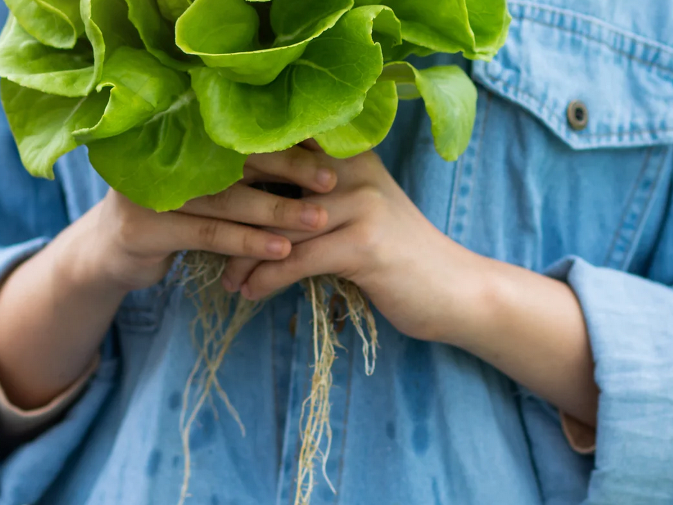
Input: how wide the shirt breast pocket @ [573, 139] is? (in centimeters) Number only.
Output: 12.1
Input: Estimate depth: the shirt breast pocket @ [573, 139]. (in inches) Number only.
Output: 31.6
